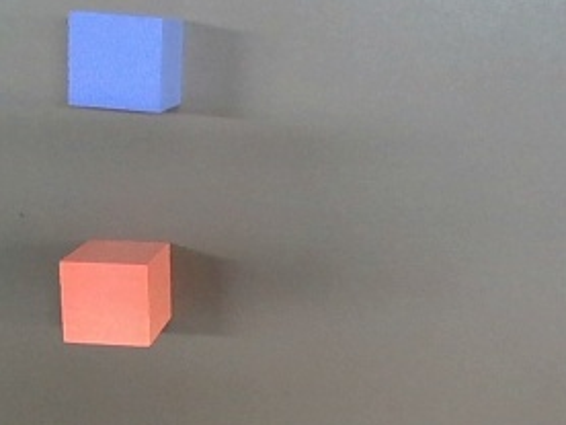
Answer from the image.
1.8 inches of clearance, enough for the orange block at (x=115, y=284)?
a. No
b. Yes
a. No
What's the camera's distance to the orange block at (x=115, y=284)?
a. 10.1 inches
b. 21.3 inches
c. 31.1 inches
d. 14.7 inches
b. 21.3 inches
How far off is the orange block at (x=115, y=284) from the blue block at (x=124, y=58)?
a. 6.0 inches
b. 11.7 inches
a. 6.0 inches
